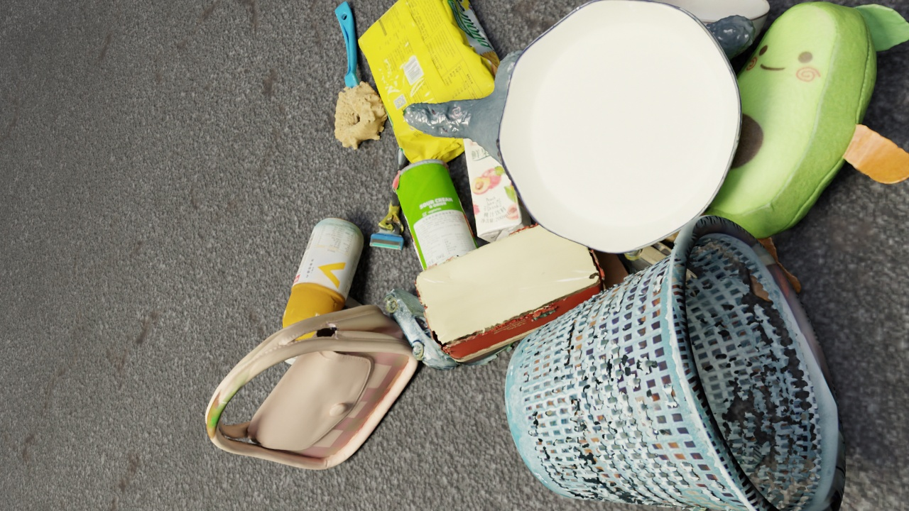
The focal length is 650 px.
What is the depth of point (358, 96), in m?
0.90
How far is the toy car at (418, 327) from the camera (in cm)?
74.3
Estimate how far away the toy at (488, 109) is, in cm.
63.8
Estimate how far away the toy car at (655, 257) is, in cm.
60.8
